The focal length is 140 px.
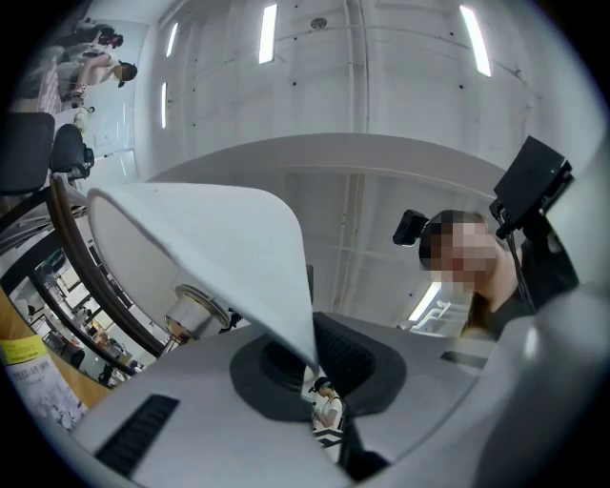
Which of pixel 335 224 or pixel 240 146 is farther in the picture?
pixel 335 224

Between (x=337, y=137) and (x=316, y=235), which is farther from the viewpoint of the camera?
(x=316, y=235)

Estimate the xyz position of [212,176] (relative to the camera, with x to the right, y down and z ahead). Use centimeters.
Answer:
(-107.3, -75.8, 138.4)

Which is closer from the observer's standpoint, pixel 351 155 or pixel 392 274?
pixel 351 155

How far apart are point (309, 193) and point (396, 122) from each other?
68.06 inches

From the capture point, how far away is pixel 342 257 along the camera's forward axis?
264.0 cm

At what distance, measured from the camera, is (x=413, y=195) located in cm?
183.4

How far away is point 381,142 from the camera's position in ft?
2.37

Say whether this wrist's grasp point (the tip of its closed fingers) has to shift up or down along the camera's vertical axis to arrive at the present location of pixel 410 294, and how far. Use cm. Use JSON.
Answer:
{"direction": "down", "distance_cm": 95.5}

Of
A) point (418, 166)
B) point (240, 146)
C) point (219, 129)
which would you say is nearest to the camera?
point (418, 166)

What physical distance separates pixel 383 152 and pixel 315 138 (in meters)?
0.45

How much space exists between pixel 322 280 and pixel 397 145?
2.87 meters

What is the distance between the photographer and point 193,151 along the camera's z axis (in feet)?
9.23

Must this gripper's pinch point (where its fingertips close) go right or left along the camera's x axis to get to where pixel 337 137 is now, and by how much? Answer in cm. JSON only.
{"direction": "right", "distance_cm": 19.4}

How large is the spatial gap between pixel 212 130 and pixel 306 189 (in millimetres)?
2741

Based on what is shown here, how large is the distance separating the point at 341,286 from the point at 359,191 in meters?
1.96

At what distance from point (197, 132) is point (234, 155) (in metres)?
3.24

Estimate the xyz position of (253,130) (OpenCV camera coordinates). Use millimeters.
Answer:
(-1023, -2175, 2252)

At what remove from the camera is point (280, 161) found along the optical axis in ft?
3.32

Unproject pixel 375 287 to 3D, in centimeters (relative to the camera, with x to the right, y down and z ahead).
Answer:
(138.4, 89.3, 268.3)

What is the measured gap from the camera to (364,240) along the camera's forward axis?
235.3cm

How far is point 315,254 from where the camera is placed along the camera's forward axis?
2.92 metres

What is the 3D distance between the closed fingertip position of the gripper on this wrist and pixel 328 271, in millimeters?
2946

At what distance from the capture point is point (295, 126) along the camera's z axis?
2020 mm

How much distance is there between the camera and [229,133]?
2.41 meters

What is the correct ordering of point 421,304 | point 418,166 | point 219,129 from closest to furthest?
point 418,166 < point 421,304 < point 219,129

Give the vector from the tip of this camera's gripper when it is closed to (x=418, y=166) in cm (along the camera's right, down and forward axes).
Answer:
(69.4, -53.5, 59.2)
